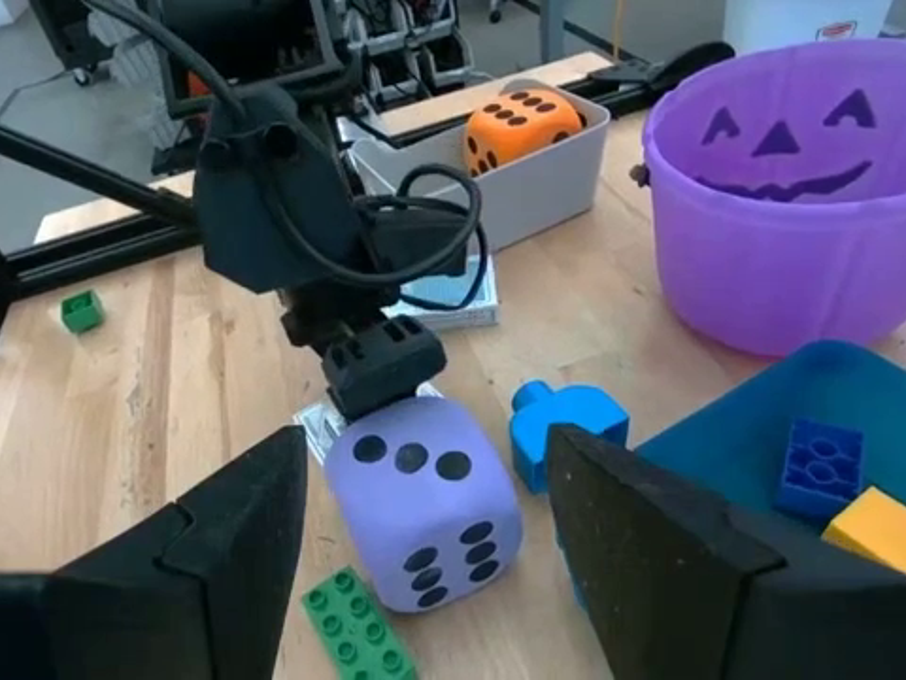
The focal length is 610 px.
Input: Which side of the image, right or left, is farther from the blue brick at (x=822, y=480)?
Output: left
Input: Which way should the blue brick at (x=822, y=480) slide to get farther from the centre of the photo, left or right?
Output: right
